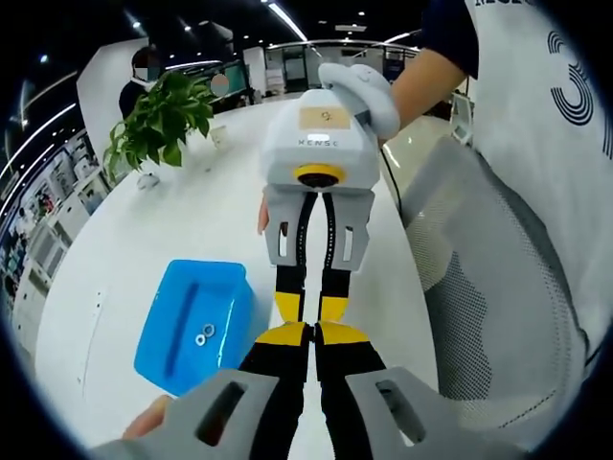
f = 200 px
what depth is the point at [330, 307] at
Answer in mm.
Around 151 millimeters.
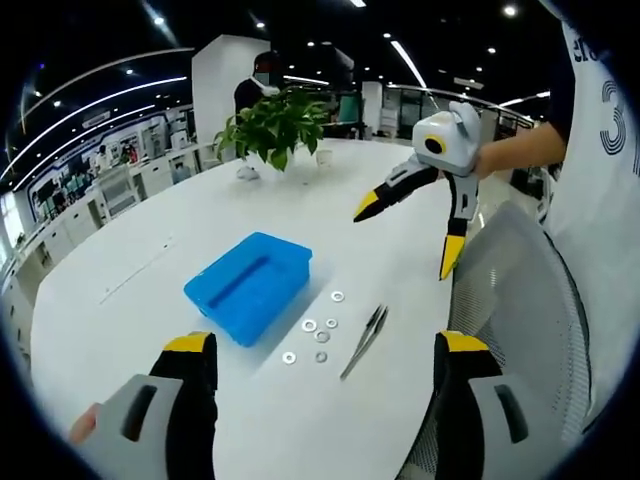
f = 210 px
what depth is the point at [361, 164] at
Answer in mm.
Around 931 millimeters.
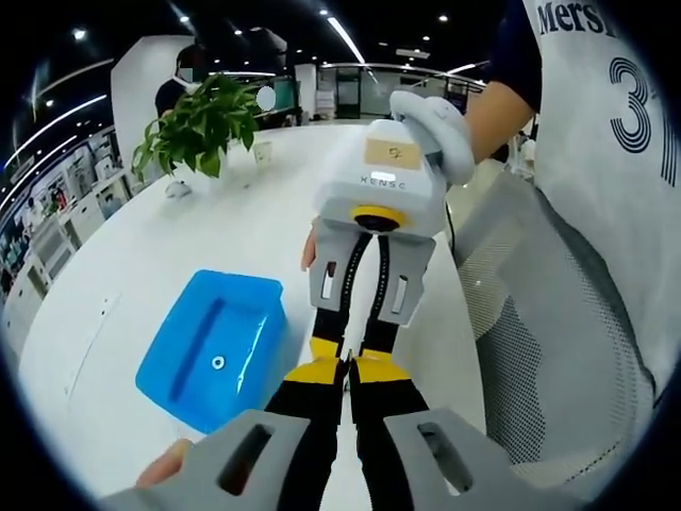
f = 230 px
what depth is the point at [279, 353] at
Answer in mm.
Around 219 millimeters.
